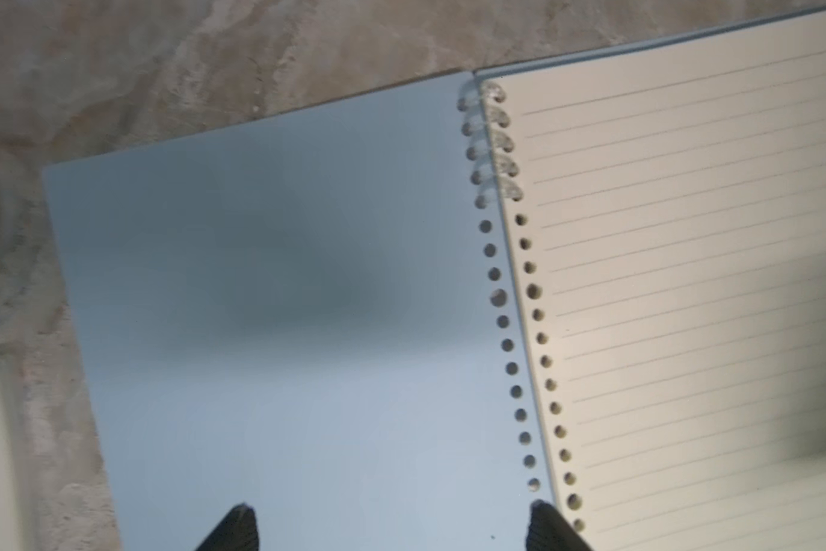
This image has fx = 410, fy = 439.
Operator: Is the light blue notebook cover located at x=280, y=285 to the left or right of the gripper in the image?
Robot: left
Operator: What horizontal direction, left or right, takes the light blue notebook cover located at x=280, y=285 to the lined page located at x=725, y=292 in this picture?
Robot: right
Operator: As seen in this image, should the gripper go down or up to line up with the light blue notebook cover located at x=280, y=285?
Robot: up
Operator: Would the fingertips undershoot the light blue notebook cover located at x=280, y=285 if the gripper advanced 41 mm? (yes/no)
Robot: yes
